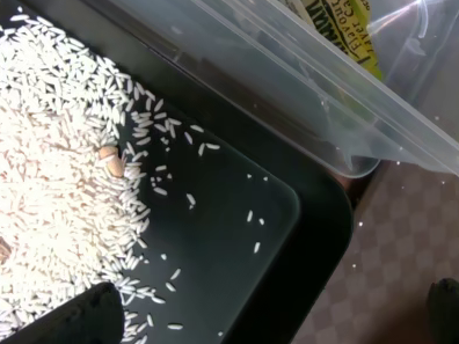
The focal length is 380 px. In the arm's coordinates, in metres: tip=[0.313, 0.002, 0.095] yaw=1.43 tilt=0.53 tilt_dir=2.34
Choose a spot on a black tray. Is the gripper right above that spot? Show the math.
Black tray: pixel (245, 295)
Where the gripper would land: (202, 225)
Gap right in the image: about 0.023 m
Gap up in the image: about -0.039 m
Image right, in the arm's axes = (cos(yaw), sin(yaw)) = (cos(1.43), sin(1.43)) = (0.140, 0.990)
Image up, in the arm's axes = (-sin(yaw), cos(yaw)) = (-0.990, 0.140)
Move = gap right * image right + gap up * image up = 0.023 * (0.140, 0.990) + (-0.039) * (-0.990, 0.140) = (0.042, 0.017) m
Goal = tip + move = (0.313, 0.002) + (0.042, 0.017) = (0.355, 0.019) m
Length of the move = sqrt(0.042^2 + 0.017^2) = 0.045 m
Lined up (within 0.02 m)? 0.045 >= 0.02, so no
